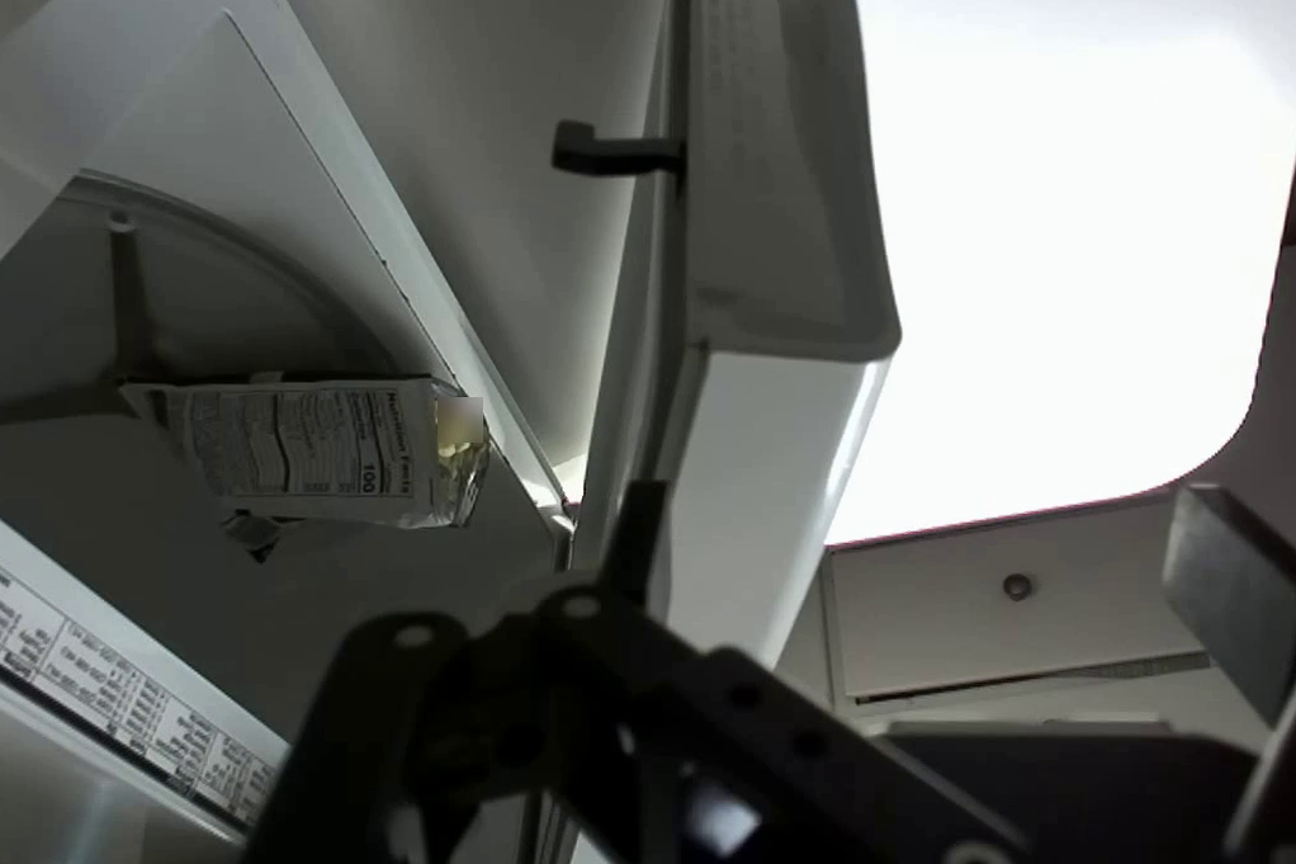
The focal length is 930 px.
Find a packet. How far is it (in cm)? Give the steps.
Pixel: (302, 444)
Opposite edges: (190, 467), (487, 457)
Span in the image = sqrt((487 - 190)^2 + (467 - 457)^2) = 297 px
Physical span: about 14.8 cm
Depth = focal length * physical span / span in the image = 930 * 14.8 / 297 = 46.3 cm
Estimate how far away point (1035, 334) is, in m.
0.546
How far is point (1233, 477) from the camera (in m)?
1.235
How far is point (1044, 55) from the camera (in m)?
0.432
